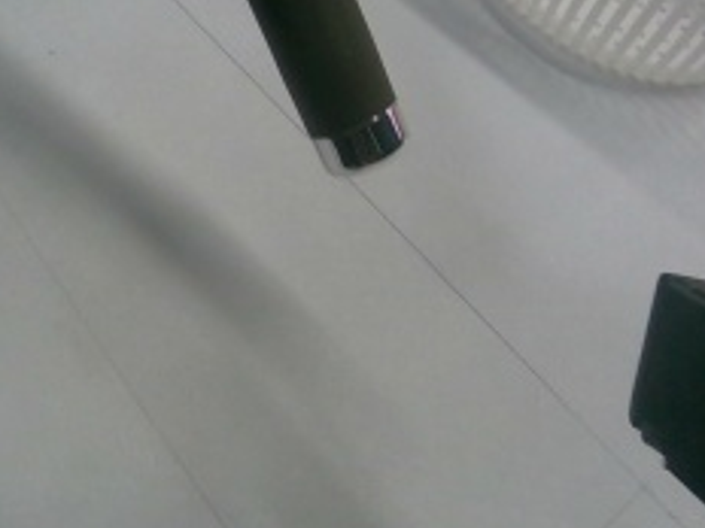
* **range to the surface at 19,80 (inches):** 8.1
* **the surface at 521,271-the surface at 220,374 closer to camera:** surface at 220,374
* **the surface at 50,132 z-depth (inches):** 7.8
* **3D distance between the surface at 53,132 and the surface at 220,374 (inches):** 3.8
* **dist the surface at 171,186 to the surface at 521,271 (inches):** 4.3
